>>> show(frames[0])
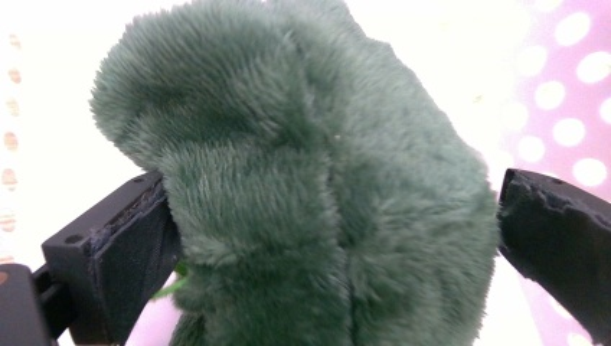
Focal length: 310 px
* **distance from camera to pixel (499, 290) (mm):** 132
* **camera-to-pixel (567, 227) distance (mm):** 69
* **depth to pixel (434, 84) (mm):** 163
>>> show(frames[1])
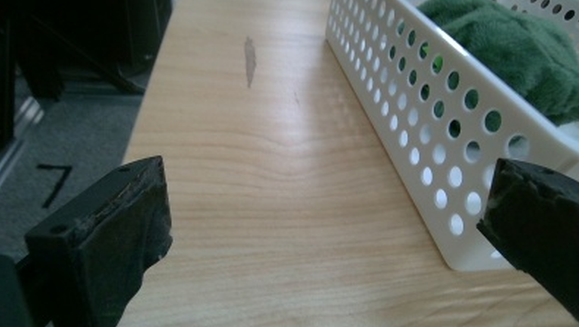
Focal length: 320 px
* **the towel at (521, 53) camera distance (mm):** 189
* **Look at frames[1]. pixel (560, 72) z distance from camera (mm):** 178
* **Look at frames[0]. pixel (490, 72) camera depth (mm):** 135
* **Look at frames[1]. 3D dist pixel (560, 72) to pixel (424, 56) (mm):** 88
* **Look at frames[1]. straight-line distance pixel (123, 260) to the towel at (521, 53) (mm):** 231
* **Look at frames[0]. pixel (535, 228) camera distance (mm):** 76
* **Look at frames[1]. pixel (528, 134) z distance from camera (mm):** 100
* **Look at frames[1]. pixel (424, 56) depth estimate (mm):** 159
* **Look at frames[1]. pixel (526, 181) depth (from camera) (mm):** 74
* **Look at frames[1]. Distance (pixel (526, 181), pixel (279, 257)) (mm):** 99
